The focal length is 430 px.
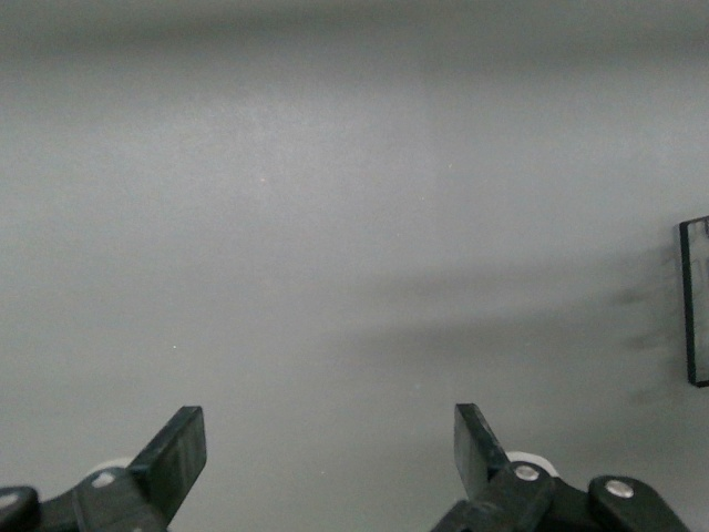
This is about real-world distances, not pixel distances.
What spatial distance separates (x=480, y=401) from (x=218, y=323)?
0.365 m

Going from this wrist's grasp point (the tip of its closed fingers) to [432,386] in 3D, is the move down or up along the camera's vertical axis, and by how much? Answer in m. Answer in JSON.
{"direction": "down", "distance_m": 0.093}

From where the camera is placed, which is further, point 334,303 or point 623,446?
point 623,446

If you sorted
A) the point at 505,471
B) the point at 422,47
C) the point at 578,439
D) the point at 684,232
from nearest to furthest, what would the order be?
the point at 505,471, the point at 422,47, the point at 684,232, the point at 578,439

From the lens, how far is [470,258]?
0.549 metres

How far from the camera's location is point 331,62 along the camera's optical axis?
0.508 meters

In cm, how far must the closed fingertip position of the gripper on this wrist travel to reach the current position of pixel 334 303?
39.4

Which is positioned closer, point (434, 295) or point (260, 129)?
point (260, 129)

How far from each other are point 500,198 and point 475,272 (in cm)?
9.7

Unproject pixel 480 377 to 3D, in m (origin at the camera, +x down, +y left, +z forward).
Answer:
(0.143, -0.164, 0.576)

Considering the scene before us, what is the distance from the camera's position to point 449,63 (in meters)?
0.510

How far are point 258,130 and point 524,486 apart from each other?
50.1 centimetres

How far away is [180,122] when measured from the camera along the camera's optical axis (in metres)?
0.518

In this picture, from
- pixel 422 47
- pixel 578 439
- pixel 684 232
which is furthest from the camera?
pixel 578 439

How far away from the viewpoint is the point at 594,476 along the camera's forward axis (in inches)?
23.68

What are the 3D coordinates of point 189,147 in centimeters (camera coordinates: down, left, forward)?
(-15.0, 20.5, 52.3)

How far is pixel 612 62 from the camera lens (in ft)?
1.675

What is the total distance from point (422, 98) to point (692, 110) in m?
0.331

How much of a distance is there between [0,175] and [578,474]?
85.8cm

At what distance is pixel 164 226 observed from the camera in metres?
0.538

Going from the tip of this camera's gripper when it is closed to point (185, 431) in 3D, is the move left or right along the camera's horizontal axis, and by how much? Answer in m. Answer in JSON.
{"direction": "left", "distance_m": 0.044}

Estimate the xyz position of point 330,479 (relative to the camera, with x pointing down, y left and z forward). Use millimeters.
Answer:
(292, 38, 599)

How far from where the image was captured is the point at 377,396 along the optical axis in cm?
57.9

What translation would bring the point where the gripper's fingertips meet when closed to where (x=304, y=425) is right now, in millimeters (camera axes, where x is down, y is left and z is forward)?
(148, 63, 421)

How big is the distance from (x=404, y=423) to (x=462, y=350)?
0.422 ft

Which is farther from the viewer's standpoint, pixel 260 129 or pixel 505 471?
pixel 260 129

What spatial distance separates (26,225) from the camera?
1.758 feet
